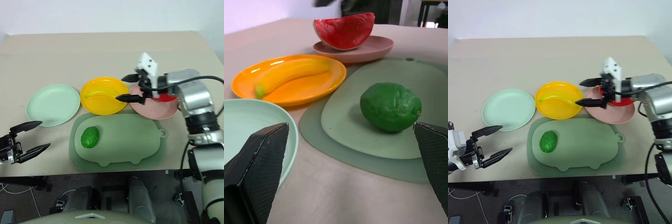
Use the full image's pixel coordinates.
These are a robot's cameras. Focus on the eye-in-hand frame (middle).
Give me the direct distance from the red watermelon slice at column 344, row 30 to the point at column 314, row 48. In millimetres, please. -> The 3D distance between the red watermelon slice at column 344, row 30 and the point at column 314, row 48 comes to 85 mm.
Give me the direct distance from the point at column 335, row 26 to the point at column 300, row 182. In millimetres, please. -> The 3D distance between the point at column 335, row 26 and the point at column 300, row 182 comes to 384 mm.
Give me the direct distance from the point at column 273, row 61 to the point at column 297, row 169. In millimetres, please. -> The 3D distance between the point at column 273, row 61 and the point at column 297, row 169 comes to 268 mm.
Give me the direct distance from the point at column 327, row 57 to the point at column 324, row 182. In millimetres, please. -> The 3D distance between the point at column 327, row 57 and the point at column 324, row 182 comes to 267 mm.
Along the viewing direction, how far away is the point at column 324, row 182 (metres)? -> From where the picture was taken, the point at column 324, row 182 is about 0.167 m away.
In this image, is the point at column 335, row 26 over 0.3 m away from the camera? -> Yes.
